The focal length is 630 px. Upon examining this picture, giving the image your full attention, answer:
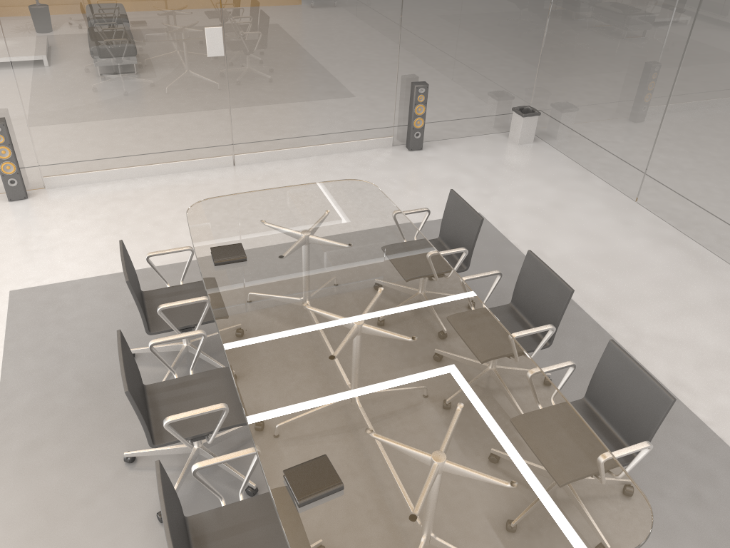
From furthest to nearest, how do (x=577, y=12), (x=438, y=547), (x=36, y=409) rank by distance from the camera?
(x=577, y=12) > (x=36, y=409) > (x=438, y=547)

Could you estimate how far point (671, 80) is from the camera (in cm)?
537

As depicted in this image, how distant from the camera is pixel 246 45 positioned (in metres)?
5.68

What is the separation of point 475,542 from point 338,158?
483cm

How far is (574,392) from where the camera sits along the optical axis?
3866 mm

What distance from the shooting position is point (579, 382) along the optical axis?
393cm

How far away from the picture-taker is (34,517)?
302cm

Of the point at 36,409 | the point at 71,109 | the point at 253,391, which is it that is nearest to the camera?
the point at 253,391

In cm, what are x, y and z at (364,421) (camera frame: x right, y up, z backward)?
(0, -62, -266)

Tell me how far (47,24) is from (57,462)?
3.55m

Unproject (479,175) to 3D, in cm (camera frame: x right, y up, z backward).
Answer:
(114, 98, -632)

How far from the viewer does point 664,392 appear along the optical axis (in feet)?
9.07

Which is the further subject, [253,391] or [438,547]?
[253,391]

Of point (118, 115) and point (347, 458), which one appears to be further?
point (118, 115)

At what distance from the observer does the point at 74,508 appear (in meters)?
3.07

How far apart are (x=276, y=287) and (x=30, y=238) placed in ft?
9.01

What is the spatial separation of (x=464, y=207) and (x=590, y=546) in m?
2.38

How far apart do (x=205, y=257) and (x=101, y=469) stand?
124cm

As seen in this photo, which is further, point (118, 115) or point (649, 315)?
point (118, 115)

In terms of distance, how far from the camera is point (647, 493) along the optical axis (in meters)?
3.28

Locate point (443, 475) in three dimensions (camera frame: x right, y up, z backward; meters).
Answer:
(0.30, -0.78, -2.45)

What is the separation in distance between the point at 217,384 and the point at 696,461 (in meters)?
2.62

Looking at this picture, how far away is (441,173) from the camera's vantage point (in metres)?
6.32
